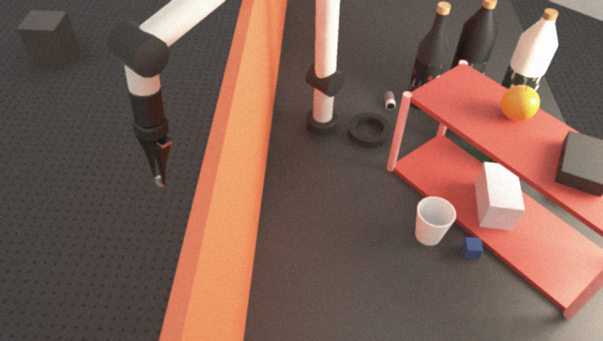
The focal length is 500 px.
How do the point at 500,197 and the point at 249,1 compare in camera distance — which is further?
the point at 500,197

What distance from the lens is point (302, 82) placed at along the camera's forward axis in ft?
4.794

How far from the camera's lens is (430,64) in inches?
50.20

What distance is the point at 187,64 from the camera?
280.0 centimetres

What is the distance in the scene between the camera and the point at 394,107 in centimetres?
138.3

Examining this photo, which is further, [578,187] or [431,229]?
[431,229]

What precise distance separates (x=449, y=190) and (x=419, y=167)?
0.095 meters

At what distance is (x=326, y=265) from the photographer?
1053 millimetres

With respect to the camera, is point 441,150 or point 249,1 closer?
point 249,1

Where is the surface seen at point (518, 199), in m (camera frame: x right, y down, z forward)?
(0.468, 0.064, 1.067)

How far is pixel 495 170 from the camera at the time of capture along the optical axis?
1.122 meters

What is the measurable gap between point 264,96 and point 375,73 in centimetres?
50.5

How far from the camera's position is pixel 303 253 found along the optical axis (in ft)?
3.516

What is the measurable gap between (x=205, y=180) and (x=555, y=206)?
92.6 cm

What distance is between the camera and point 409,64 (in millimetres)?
1532

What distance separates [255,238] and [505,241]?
0.549 meters

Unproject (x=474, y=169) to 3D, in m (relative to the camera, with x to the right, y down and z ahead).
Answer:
(0.429, -0.003, 1.228)
